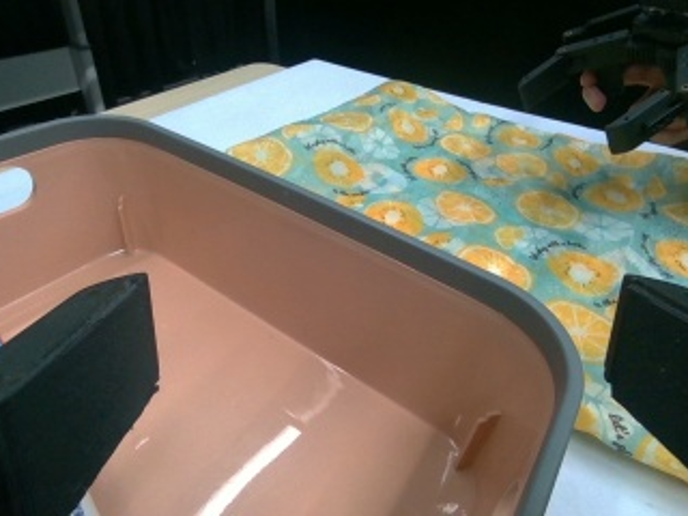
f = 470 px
Comparing the spot at pixel (13, 102) and the spot at pixel (299, 153), the smaller distance from the camera belongs to the spot at pixel (299, 153).
The vector from the spot at pixel (615, 213) to the spot at pixel (13, 93) has a length of 186.7 centimetres.
The spot at pixel (80, 84) has a depth from the camera of 169.1 centimetres.
Seen from the camera, the spot at pixel (76, 239) lies at a depth of 26.4 centimetres.
The range from the camera to the spot at pixel (13, 93) is 155.5 centimetres.
In the depth comparison of the spot at pixel (615, 213) and the spot at pixel (127, 469), the closer one is the spot at pixel (127, 469).
